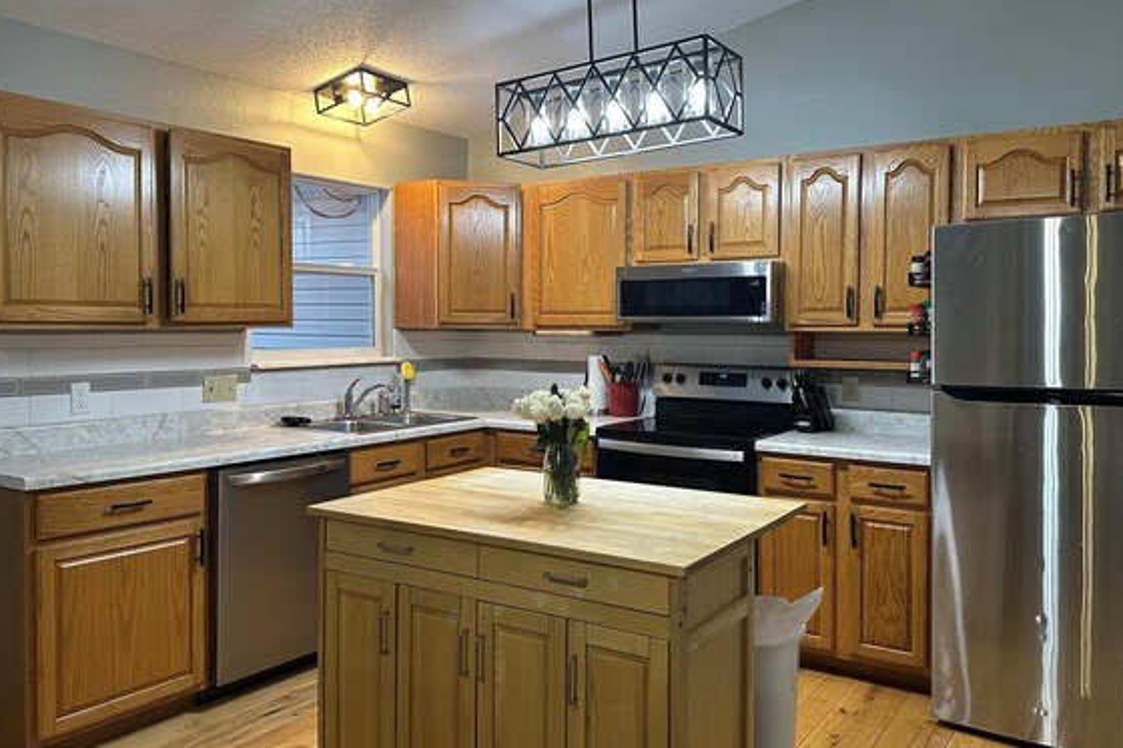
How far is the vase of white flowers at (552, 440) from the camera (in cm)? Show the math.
Edge pixels: (536, 389), (577, 503)
True size ≈ 31.5 cm
Apparent size = √((577 - 536)² + (503 - 389)²) = 121 px
Focal length ≈ 880 px
Depth = focal length · true size / apparent size = 880 · 31.5 / 121 = 229.1 cm
